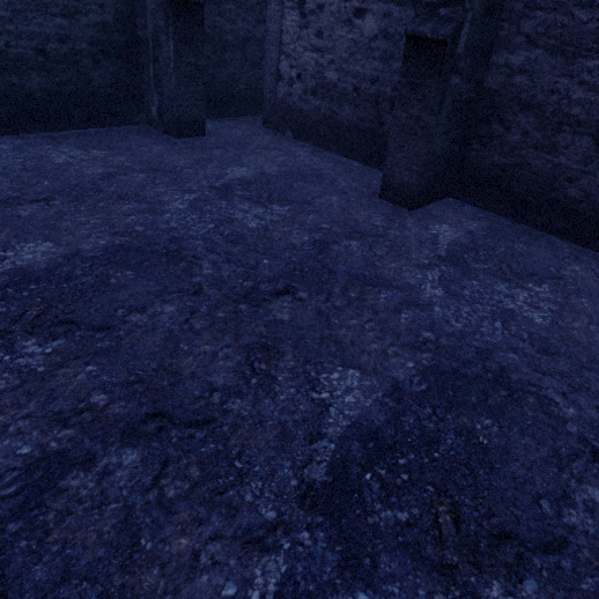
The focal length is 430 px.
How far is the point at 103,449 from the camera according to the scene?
2.68 metres

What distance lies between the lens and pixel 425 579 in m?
2.20

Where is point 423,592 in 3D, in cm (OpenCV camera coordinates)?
(60, 139, 215)

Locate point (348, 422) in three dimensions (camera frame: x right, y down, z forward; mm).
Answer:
(336, 804, 2939)

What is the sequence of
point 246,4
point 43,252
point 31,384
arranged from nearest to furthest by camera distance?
point 31,384, point 43,252, point 246,4

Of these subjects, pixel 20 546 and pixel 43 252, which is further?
pixel 43 252

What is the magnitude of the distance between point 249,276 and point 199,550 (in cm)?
252

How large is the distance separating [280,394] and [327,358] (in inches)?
20.3

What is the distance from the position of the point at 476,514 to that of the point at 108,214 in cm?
474

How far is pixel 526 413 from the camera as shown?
310cm

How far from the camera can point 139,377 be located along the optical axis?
3.15 metres

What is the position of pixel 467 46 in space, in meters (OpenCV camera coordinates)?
(2.15, -3.24, 5.12)

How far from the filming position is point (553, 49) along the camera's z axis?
16.3ft

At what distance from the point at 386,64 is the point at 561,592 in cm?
699

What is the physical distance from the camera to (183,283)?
4.13m

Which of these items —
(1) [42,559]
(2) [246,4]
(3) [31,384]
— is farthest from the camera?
(2) [246,4]

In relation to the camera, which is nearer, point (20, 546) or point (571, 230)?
point (20, 546)

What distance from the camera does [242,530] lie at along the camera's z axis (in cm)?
235

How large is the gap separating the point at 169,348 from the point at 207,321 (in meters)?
0.41

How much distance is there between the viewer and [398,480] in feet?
8.58

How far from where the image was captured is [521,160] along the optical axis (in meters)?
5.74

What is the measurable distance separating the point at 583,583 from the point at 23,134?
8.89 m
